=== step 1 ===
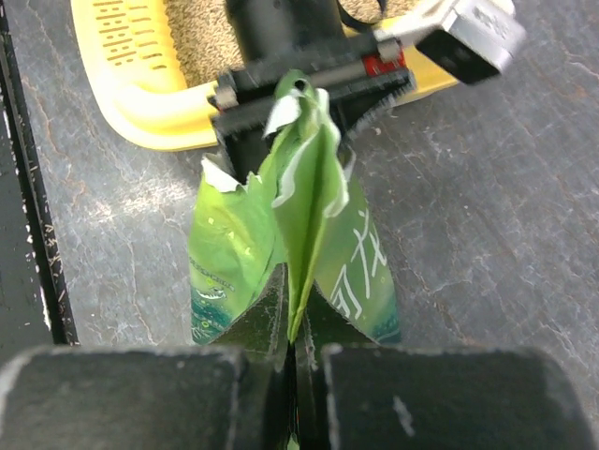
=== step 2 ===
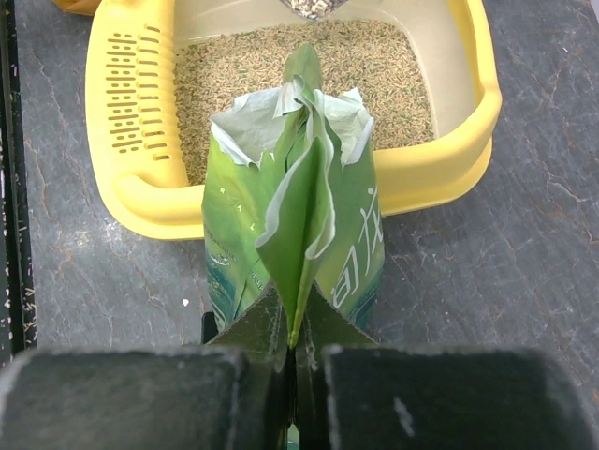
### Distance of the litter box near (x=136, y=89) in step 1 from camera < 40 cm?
Yes

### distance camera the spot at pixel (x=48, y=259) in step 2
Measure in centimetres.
41.7

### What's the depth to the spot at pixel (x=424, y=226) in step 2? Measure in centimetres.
43.6

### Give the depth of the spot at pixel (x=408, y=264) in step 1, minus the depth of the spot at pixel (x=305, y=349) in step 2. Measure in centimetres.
32.4

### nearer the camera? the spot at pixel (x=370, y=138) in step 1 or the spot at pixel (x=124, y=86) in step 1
spot at pixel (x=124, y=86) in step 1

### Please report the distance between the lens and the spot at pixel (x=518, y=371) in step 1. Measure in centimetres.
3.3

